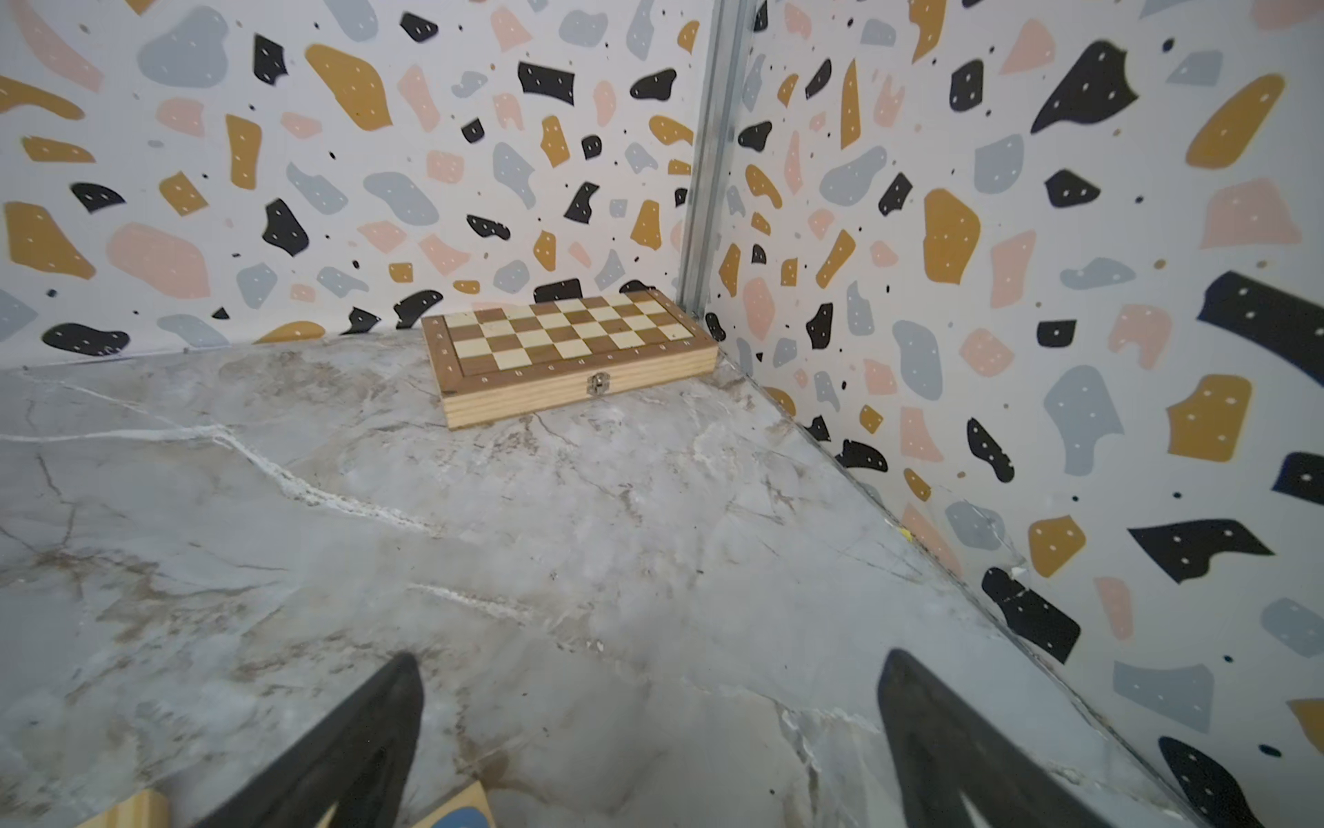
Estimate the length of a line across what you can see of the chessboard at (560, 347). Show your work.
Actual size ≈ 23.5 cm
Endpoints: (436, 373), (694, 321)
Size in pixels = √((694 − 436)² + (373 − 321)²) = 263 px
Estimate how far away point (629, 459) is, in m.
0.339
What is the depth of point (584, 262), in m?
0.531
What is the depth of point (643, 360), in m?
0.394
